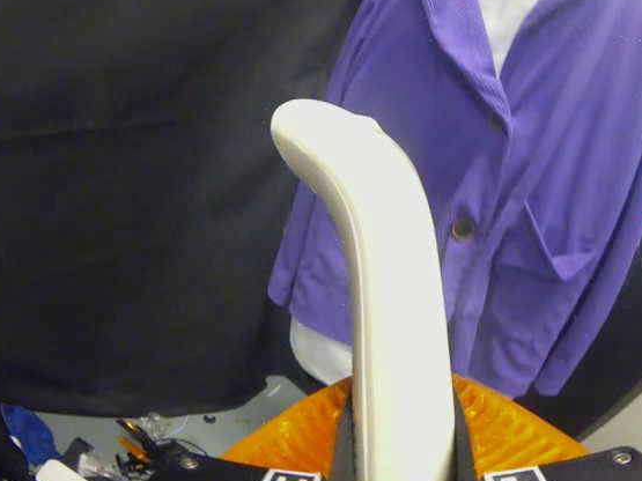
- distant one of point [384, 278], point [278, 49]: Point [278, 49].
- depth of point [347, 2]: 81.6 cm.
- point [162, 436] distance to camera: 110.8 cm.
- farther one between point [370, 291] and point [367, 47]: Point [367, 47].
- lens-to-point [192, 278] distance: 96.0 cm.
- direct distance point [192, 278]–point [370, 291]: 92.0 cm.
